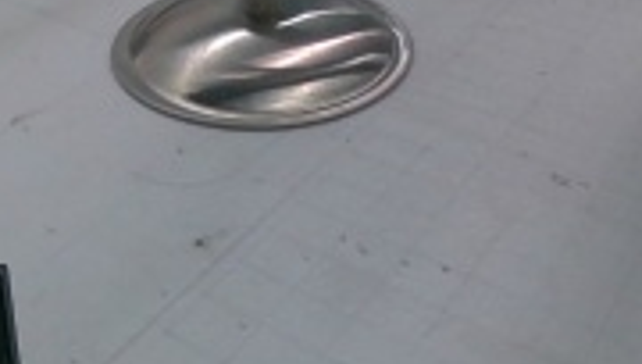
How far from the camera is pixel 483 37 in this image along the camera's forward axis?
41.1cm

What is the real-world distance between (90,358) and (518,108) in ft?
0.72

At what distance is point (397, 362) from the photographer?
0.795ft

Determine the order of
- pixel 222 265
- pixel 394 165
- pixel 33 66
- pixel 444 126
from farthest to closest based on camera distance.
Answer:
pixel 33 66, pixel 444 126, pixel 394 165, pixel 222 265

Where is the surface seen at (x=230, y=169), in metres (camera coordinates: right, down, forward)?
(-0.037, -0.005, 0.320)

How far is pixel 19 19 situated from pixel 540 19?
0.28m

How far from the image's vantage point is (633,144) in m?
0.34

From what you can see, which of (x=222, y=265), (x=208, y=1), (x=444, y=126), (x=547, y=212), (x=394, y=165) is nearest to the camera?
(x=222, y=265)

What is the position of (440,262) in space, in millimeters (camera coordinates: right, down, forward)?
(43, 29, 279)

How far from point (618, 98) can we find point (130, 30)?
9.51 inches

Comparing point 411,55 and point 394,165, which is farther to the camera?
point 411,55

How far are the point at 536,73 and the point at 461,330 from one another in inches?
6.83

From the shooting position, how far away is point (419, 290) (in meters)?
0.27

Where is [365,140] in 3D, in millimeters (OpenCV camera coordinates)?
(19, -17, 336)

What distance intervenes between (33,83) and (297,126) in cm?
13.0

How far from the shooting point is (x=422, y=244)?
28.5 centimetres

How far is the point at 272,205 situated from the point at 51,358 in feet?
0.34

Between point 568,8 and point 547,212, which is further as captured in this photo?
point 568,8

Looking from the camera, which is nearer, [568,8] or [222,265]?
[222,265]

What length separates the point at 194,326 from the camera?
253 millimetres

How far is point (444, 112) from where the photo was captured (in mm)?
355

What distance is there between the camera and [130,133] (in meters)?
0.34

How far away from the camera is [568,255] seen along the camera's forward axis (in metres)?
0.28
